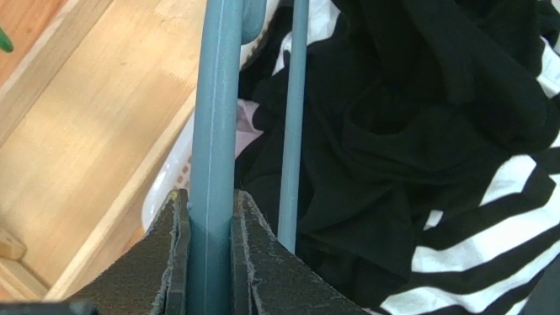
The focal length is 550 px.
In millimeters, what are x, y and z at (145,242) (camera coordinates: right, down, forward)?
(-26, 16, 102)

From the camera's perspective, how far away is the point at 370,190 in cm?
39.0

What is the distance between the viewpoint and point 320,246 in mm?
389

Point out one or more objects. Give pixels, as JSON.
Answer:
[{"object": "blue hanger", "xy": [215, 108]}]

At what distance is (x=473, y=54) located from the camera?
1.124 ft

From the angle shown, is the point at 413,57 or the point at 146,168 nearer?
the point at 413,57

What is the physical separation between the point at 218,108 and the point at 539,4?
1.401 feet

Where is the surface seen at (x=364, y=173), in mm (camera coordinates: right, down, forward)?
(58, 11, 394)

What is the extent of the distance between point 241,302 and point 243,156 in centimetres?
38.2

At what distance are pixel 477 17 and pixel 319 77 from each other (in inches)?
4.68

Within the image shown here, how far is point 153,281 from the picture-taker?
8.4 cm

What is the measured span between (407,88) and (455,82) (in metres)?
0.045

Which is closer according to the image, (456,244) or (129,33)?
(456,244)

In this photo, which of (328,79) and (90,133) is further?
(90,133)

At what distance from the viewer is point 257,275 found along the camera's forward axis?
89 mm

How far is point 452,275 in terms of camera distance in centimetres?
39.9

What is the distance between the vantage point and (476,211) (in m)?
0.394

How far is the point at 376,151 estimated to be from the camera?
394mm
